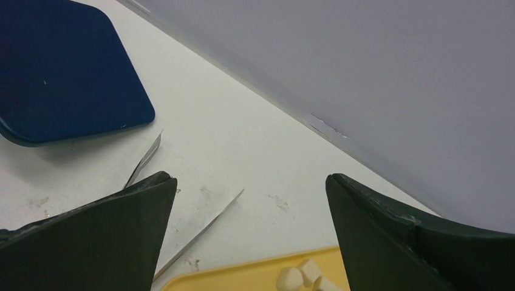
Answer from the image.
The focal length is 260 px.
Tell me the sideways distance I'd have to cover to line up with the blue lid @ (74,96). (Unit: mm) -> Just about 206 millimetres left.
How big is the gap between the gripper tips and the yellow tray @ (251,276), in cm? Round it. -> About 22 centimetres from the yellow tray @ (251,276).
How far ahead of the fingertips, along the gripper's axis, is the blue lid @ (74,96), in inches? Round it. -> Roughly 6 inches.
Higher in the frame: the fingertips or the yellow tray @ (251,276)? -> In the frame, the fingertips appear higher than the yellow tray @ (251,276).
